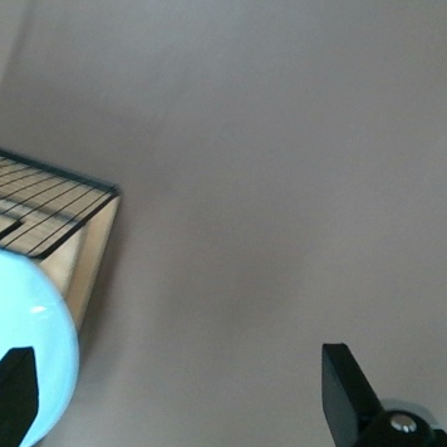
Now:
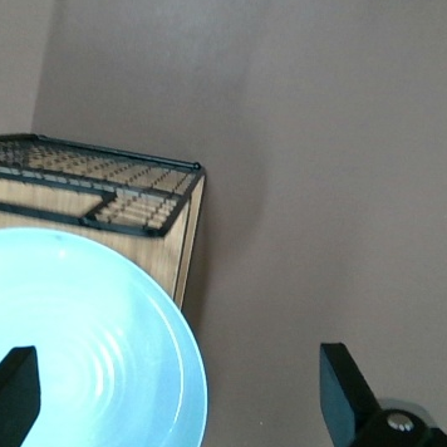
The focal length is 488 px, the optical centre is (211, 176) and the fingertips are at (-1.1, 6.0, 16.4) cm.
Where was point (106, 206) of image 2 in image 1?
[12, 230]
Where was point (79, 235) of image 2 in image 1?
out of view
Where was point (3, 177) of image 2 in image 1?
out of view
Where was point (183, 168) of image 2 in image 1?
[103, 188]
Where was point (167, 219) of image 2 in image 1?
[51, 246]
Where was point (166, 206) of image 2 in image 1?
[59, 232]
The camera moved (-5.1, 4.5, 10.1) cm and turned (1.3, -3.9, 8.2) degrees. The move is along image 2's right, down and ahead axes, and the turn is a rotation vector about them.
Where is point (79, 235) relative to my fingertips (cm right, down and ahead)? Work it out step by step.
Match in image 1: out of view, so can't triangulate
Depth by eye ~ 24.9 cm
Right of the camera = (x - centre x) * depth / focal length = (79 - 211) * 24.9 / 488 = -6.7 cm
Down from the camera = (y - centre y) * depth / focal length = (235 - 176) * 24.9 / 488 = 3.0 cm
Offset = (right, down, depth) - fingertips = (-6.7, 3.0, 24.9) - (-1.1, 6.0, 16.4) = (-5.6, -3.0, 8.5) cm
Between the fingers? no
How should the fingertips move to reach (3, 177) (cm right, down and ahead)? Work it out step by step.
Match in image 1: out of view, so can't triangulate
Depth by eye ~ 23.3 cm
Right of the camera = (x - centre x) * depth / focal length = (3 - 211) * 23.3 / 488 = -9.9 cm
Down from the camera = (y - centre y) * depth / focal length = (177 - 176) * 23.3 / 488 = 0.0 cm
Offset = (right, down, depth) - fingertips = (-9.9, 0.0, 23.3) - (-1.1, 6.0, 16.4) = (-8.8, -6.0, 6.9) cm
Between the fingers? no
